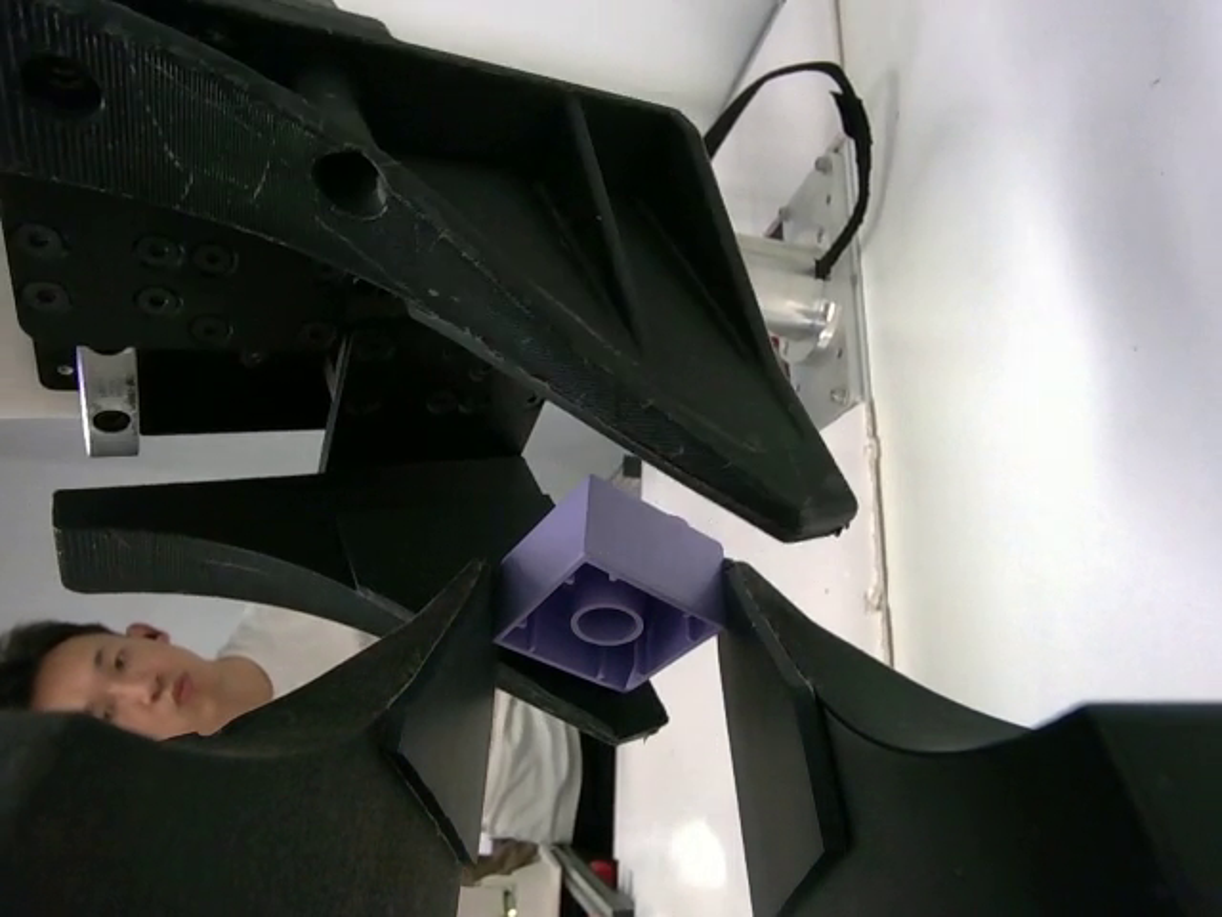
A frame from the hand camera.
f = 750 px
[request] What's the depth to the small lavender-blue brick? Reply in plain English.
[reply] Estimated at 12.9 centimeters.
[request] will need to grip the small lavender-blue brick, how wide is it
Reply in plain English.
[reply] Maybe 3.8 centimeters.
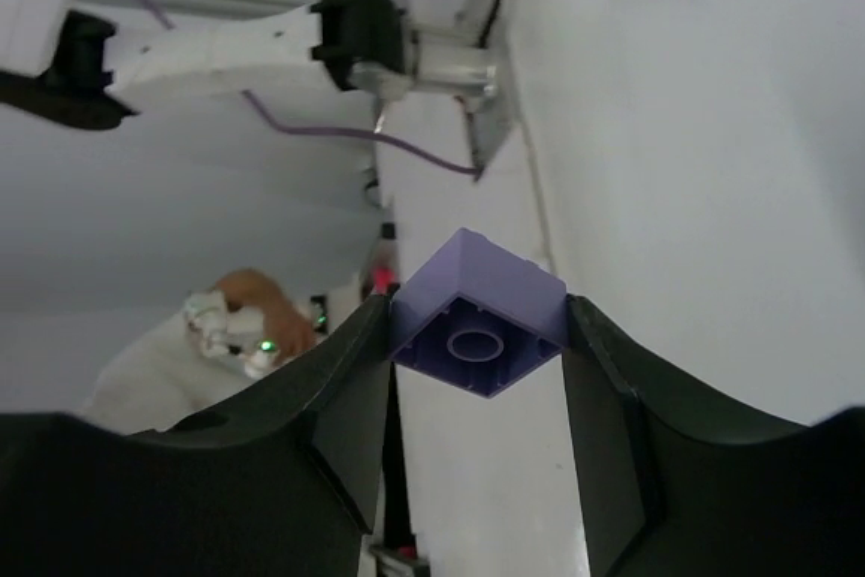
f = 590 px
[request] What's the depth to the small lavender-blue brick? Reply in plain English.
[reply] Estimated at 13.4 centimeters.
